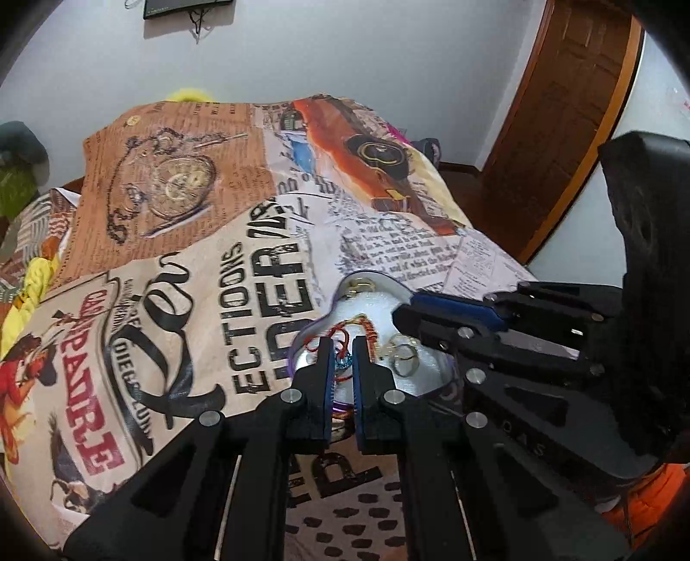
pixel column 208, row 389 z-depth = 0.139 metres
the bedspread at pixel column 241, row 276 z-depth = 0.190 metres
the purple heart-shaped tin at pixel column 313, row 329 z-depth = 0.165 metres
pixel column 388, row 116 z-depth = 1.352 metres
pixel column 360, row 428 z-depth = 0.070 metres
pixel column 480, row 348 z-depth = 0.093 metres
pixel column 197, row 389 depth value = 0.136 metres
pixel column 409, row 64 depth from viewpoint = 1.088 metres
